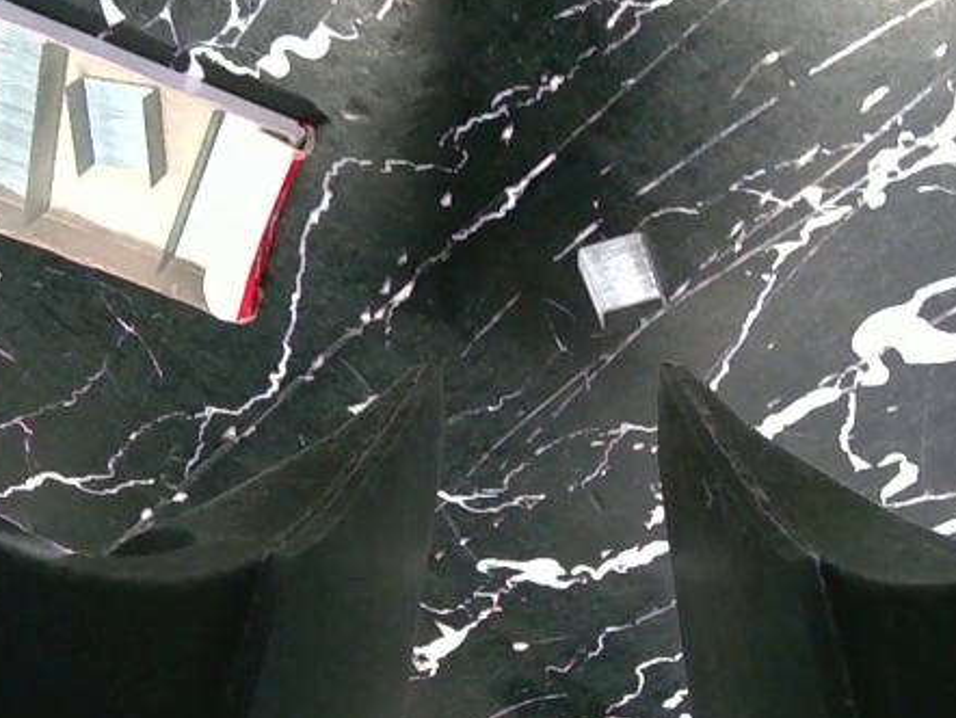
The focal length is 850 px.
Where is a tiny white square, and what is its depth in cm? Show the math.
Position in the image: (615, 269)
Edge pixels: (586, 286), (652, 261)
Apparent size = √((652 - 586)² + (286 - 261)²) = 71 px
Physical size ≈ 1.3 cm
Distance from the camera = focal length · physical size / apparent size = 850 · 1.3 / 71 = 15.6 cm
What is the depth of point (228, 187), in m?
0.145
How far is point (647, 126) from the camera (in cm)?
14.4
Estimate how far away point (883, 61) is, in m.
0.137
